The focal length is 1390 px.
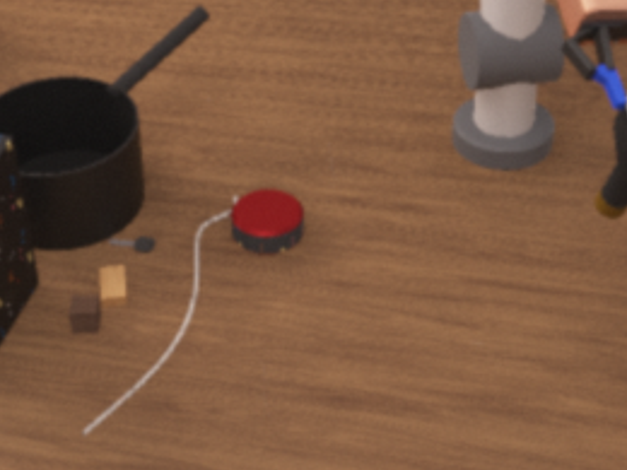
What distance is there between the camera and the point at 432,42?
1936 millimetres

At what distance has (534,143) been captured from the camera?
1.70m

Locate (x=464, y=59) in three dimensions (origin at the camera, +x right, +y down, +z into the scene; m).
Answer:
(0.180, -0.211, 1.683)

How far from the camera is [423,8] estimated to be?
200.4cm

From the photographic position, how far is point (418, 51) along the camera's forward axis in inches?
75.51

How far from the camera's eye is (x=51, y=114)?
1712 millimetres

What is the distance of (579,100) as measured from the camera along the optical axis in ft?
5.99

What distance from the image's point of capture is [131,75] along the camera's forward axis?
167.6 cm

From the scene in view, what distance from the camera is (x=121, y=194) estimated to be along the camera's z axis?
1604 mm

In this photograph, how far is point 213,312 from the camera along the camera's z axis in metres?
1.53
